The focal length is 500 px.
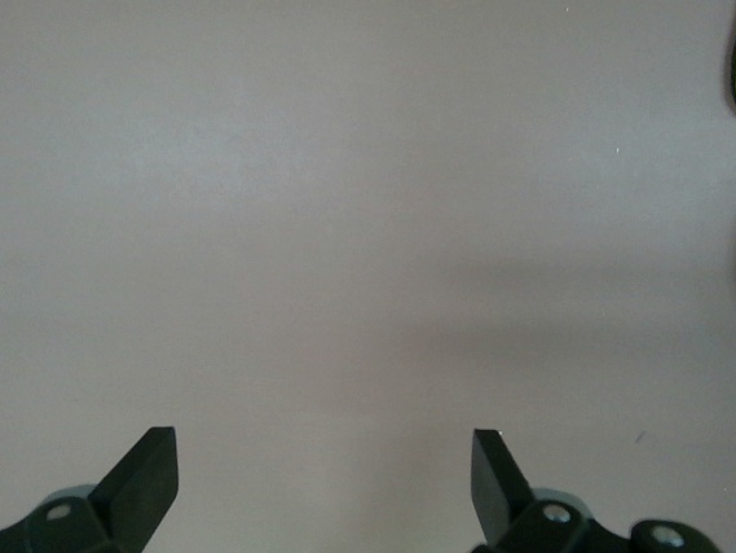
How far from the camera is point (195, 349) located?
2.175 feet

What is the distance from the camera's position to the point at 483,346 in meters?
0.660

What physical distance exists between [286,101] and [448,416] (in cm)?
45.8

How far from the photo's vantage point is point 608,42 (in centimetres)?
60.5

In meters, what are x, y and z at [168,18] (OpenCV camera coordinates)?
(-0.245, -0.317, 0.602)

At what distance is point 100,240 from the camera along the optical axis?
25.29 inches

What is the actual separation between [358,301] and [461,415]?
0.206 m

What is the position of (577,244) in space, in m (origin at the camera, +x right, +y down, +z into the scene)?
(0.266, -0.041, 0.640)

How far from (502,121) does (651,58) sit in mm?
192

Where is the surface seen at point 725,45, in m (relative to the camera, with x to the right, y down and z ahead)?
(0.429, -0.277, 0.606)

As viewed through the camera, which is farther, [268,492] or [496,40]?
[268,492]

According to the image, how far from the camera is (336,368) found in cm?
66.6

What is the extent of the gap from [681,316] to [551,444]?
23.7 cm

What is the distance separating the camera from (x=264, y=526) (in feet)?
2.296

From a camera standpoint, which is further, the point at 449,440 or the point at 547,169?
the point at 449,440

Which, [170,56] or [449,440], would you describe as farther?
[449,440]

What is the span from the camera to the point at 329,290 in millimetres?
650

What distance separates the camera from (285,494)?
69.2 centimetres

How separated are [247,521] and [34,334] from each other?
38.8 cm

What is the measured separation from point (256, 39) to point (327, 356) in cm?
40.9

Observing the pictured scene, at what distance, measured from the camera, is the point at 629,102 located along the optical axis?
2.019 feet
